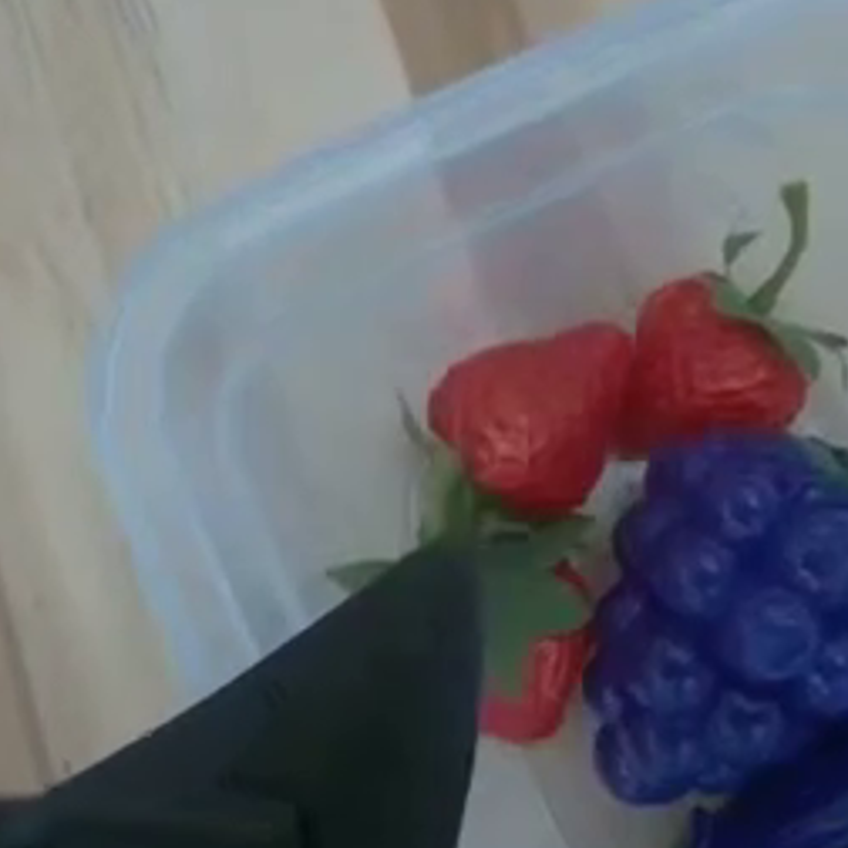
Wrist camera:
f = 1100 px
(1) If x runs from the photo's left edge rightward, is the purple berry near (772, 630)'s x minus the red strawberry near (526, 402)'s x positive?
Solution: Yes
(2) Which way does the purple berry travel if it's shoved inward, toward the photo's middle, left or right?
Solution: Left
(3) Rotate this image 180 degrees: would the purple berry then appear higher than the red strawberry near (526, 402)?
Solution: Yes
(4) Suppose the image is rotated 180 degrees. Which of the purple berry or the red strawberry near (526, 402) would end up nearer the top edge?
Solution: The purple berry
